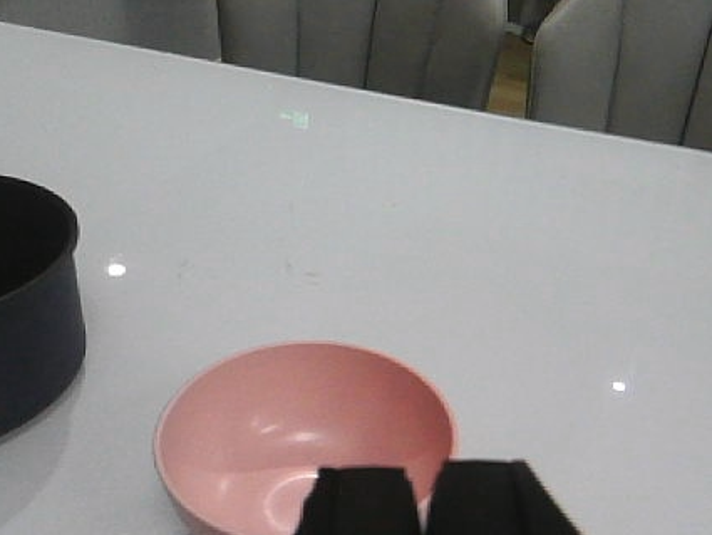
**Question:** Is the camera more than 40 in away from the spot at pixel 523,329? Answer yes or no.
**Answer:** no

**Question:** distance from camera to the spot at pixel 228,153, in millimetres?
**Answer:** 781 mm

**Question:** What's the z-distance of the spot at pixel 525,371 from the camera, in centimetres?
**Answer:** 51.8 cm

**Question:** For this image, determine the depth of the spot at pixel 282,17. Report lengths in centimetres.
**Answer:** 142.0 cm

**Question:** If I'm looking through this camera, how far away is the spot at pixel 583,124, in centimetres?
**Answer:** 126.9 cm

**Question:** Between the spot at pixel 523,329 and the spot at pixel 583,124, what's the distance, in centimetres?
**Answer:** 79.4 cm

